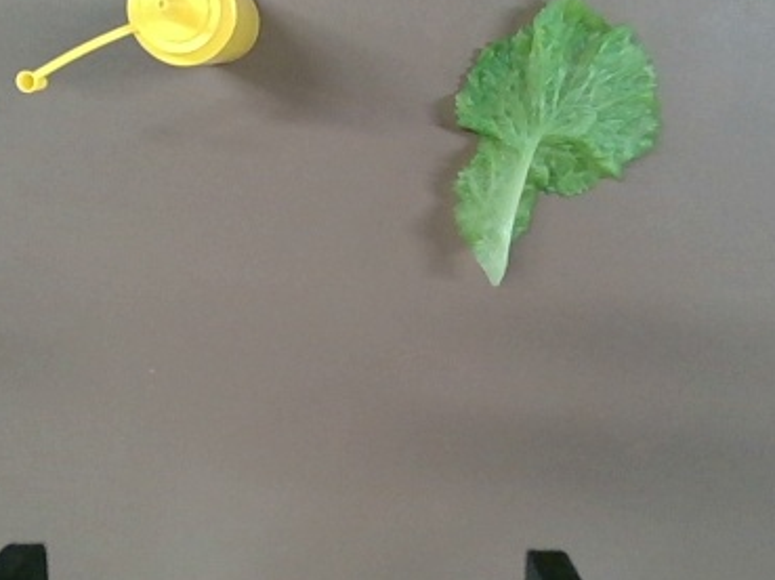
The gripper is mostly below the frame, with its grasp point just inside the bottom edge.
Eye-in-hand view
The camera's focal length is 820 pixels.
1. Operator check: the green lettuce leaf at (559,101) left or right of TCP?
right
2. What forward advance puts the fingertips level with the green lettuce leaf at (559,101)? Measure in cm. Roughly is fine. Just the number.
34
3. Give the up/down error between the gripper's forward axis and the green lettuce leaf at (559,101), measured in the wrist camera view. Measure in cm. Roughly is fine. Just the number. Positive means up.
+12
